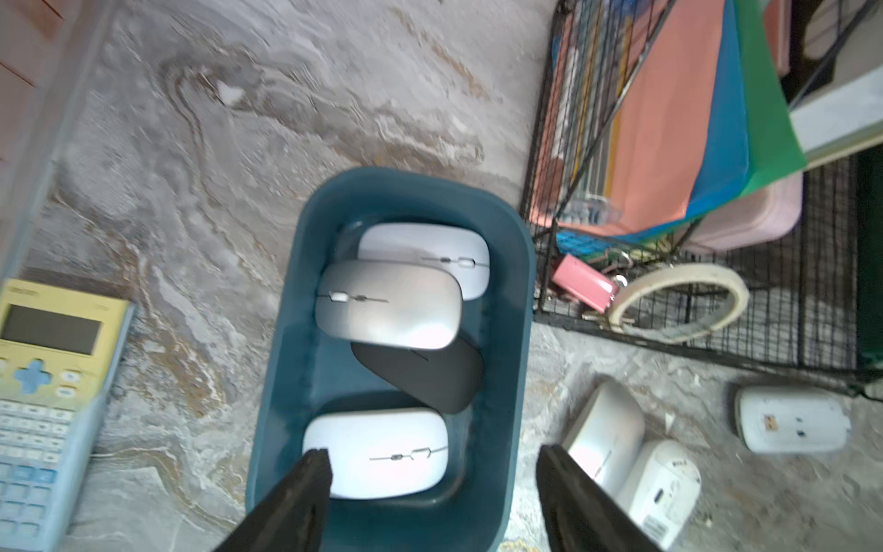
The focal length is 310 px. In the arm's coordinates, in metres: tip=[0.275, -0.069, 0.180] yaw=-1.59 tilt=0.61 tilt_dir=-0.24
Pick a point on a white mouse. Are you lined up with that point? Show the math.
White mouse: pixel (387, 447)
Going straight down, the gripper lands at: (404, 377)
Gap right in the picture ≈ -0.012 m
Gap up in the picture ≈ -0.047 m
Picture right, in the arm's axes = (cos(yaw), sin(yaw)) = (cos(-1.59), sin(-1.59)) = (-0.019, -1.000)
Picture up, in the arm's axes = (-sin(yaw), cos(yaw)) = (1.000, -0.019)
Move = gap right × picture right + gap up × picture up = -0.012 × (-0.019, -1.000) + (-0.047) × (1.000, -0.019) = (-0.047, 0.013) m
Goal = tip + move = (0.275, -0.069) + (-0.047, 0.013) = (0.228, -0.056) m
Distance to move = √((-0.047)² + 0.013²) = 0.049 m
Lined up (within 0.02 m)? 0.049 ≥ 0.02, so no
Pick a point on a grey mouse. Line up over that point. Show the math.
Grey mouse: pixel (381, 303)
Going straight down, the gripper lands at: (404, 377)
Gap right in the picture ≈ -0.018 m
Gap up in the picture ≈ 0.052 m
Picture right, in the arm's axes = (cos(yaw), sin(yaw)) = (cos(-1.59), sin(-1.59)) = (-0.019, -1.000)
Picture up, in the arm's axes = (-sin(yaw), cos(yaw)) = (1.000, -0.019)
Move = gap right × picture right + gap up × picture up = -0.018 × (-0.019, -1.000) + 0.052 × (1.000, -0.019) = (0.052, 0.017) m
Goal = tip + move = (0.275, -0.069) + (0.052, 0.017) = (0.327, -0.052) m
Distance to move = √(0.052² + 0.017²) = 0.055 m
Lined up before the move (within 0.02 m)? 0.055 ≥ 0.02, so no
